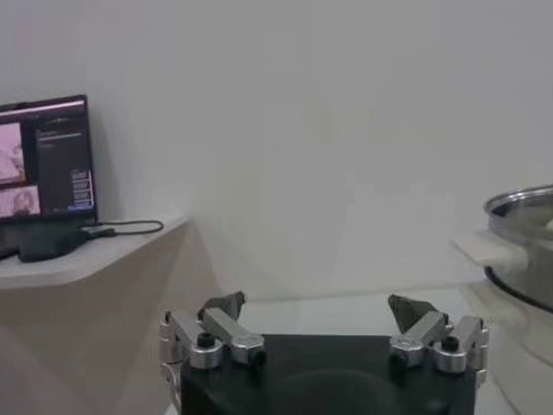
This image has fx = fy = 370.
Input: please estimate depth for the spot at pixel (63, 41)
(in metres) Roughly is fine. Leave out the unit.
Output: 0.77
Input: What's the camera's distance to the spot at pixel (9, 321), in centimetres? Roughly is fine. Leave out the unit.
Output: 89
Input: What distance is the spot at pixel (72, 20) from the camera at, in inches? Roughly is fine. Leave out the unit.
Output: 30
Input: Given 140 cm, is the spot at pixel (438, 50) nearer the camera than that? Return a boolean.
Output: true
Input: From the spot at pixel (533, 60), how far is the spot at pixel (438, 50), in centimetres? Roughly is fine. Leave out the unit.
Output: 17
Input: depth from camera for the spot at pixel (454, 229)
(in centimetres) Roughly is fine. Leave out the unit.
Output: 70
